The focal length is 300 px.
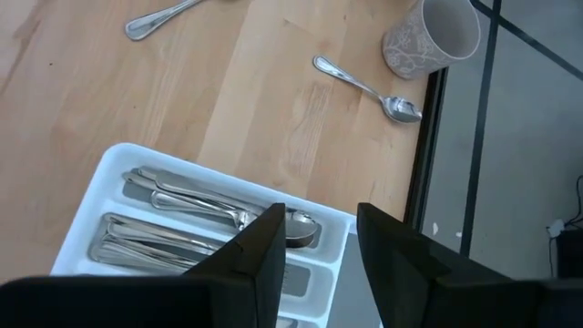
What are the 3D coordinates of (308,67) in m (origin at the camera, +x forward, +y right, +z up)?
(0.407, 0.022, 0.136)

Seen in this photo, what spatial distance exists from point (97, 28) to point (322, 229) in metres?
0.338

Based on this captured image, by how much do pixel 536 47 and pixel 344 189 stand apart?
251.0 centimetres

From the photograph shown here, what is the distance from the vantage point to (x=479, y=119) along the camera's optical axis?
1781 millimetres

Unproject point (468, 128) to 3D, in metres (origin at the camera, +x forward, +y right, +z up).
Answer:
(1.741, 1.047, 0.223)

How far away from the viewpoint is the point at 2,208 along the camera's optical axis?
0.898ft

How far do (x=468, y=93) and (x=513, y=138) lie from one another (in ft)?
1.469

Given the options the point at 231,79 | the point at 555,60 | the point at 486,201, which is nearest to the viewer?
the point at 231,79

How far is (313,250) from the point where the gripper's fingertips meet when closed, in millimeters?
254

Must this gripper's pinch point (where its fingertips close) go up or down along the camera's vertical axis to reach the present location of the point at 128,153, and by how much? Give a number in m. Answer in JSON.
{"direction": "up", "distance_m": 0.031}

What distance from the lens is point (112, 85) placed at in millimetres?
317

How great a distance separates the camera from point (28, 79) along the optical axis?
291 millimetres

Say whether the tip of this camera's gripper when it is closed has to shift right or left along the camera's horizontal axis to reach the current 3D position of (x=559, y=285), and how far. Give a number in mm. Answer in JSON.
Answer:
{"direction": "right", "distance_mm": 22}

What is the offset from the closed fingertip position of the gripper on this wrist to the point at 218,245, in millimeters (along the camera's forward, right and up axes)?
(210, -91, -67)

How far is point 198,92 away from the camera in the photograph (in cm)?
34.9

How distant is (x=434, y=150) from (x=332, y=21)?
0.811 feet

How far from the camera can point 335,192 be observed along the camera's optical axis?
1.314 feet

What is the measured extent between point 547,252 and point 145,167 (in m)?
2.444

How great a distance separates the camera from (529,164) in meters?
1.904

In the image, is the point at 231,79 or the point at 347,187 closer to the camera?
the point at 231,79

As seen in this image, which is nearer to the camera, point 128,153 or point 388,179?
point 128,153

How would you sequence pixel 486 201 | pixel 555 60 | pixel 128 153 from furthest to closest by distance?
1. pixel 555 60
2. pixel 486 201
3. pixel 128 153

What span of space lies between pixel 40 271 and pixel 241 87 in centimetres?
28.1

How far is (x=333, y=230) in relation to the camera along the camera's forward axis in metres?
0.354

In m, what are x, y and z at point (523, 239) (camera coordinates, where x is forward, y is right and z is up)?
(1.805, 1.428, -0.450)

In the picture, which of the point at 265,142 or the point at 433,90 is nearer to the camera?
the point at 265,142

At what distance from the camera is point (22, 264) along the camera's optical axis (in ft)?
0.902
